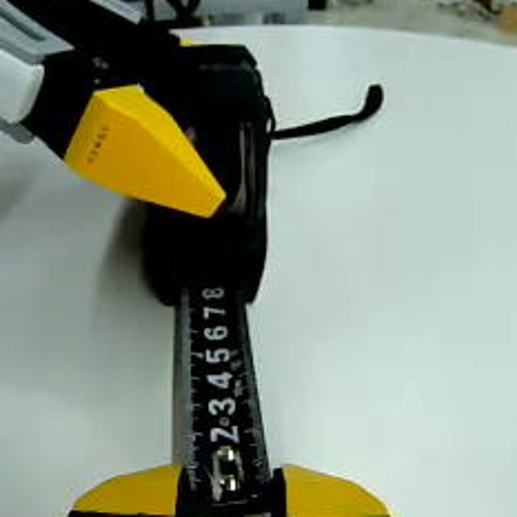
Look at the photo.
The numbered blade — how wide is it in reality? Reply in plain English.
Close to 0.023 m.
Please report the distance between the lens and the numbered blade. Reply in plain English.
Close to 0.121 m.
